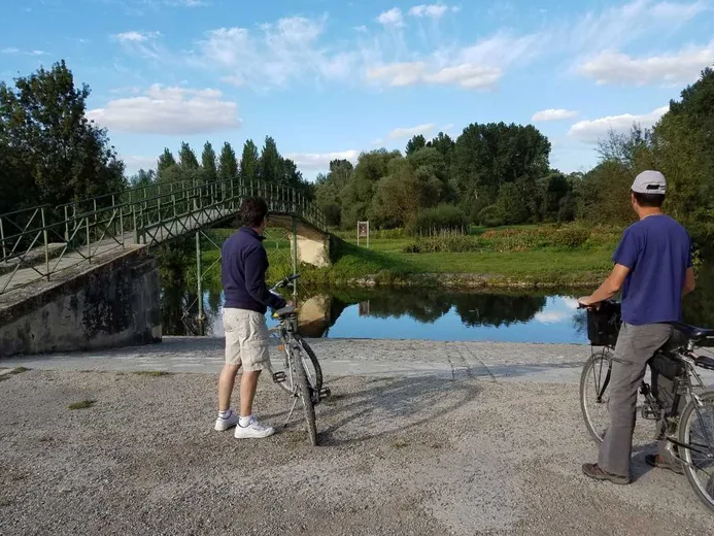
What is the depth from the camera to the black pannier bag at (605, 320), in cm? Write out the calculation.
Edge pixels: (603, 301), (603, 346)
True span parallel to the image plane ≈ 31.9 cm
Apparent span = 346 - 301 = 45 px
Focal length ≈ 580 px
Distance from the camera = focal length * true span / apparent span = 580 * 31.9 / 45 = 411.2 cm
